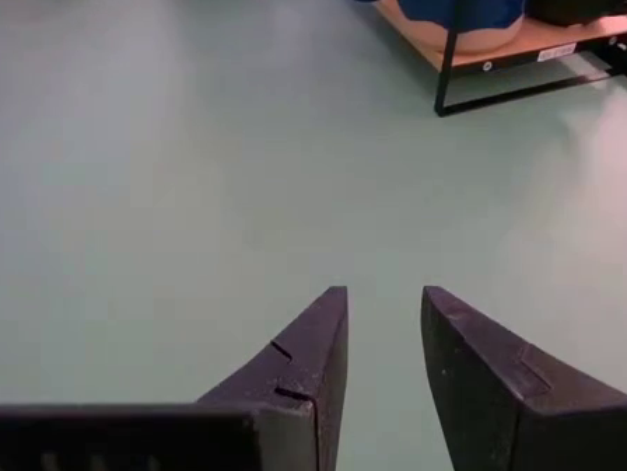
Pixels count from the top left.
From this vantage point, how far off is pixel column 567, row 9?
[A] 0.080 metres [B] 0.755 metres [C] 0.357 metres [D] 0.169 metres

[C]

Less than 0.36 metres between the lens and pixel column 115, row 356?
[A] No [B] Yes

[B]

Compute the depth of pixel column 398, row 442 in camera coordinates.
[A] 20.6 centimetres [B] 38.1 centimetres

[A]

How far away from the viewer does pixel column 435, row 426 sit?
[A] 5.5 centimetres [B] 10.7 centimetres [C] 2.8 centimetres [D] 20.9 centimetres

[D]

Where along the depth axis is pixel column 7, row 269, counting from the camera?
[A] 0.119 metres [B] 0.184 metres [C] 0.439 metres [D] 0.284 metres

[D]

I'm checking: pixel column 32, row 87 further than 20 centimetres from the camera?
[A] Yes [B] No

[A]

